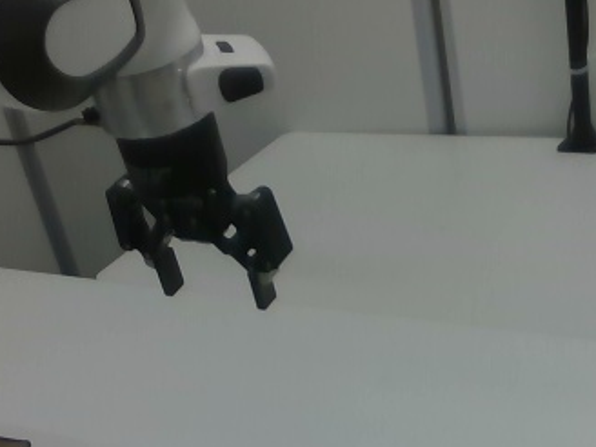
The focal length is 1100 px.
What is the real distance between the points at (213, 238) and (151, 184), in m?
0.066
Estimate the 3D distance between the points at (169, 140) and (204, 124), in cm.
2.9
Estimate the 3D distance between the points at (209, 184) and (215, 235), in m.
0.043
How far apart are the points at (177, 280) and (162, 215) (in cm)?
9.2
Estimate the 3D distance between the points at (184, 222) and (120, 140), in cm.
8.3
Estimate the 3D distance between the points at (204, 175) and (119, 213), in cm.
10.7
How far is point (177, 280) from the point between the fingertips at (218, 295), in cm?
4.4
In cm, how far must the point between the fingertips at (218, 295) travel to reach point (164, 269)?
5.0
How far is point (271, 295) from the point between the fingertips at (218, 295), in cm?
5.8
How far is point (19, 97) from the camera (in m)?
0.669
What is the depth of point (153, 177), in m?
0.804
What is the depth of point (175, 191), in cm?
81.0
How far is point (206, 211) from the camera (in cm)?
84.0
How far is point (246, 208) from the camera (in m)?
0.818
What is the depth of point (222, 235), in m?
0.846
